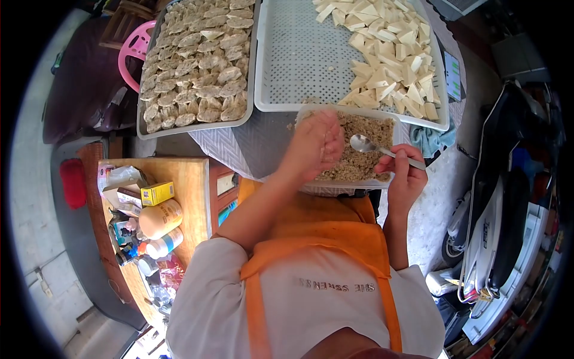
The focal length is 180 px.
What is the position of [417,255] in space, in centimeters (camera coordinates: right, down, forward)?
(105.2, 55.7, 118.6)

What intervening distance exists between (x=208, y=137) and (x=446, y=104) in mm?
596

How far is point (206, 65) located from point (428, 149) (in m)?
0.56

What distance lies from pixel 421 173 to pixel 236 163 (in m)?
0.37

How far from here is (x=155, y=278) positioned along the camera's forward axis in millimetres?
614

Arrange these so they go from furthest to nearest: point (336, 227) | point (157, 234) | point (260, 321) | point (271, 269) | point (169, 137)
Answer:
1. point (169, 137)
2. point (157, 234)
3. point (336, 227)
4. point (271, 269)
5. point (260, 321)

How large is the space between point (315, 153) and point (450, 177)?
1.43 metres

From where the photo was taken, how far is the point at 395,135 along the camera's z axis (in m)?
0.30

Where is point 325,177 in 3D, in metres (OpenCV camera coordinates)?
(0.067, -0.021, 0.347)

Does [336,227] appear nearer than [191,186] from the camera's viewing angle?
Yes

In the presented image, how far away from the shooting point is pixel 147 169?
1.848ft

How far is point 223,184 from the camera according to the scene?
81.4cm

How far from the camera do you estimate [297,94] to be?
14.09 inches

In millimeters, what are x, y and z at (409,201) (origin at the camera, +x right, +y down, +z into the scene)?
(191, 19, 250)

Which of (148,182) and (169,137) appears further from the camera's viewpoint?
(169,137)

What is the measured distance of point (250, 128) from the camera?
38.3 cm

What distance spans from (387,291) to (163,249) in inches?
24.47

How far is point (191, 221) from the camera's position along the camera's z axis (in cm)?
59.1

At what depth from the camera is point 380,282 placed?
20.4 cm

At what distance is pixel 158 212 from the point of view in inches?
17.93

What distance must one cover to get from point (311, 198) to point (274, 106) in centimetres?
22.3

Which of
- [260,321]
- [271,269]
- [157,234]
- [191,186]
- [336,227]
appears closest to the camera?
[260,321]
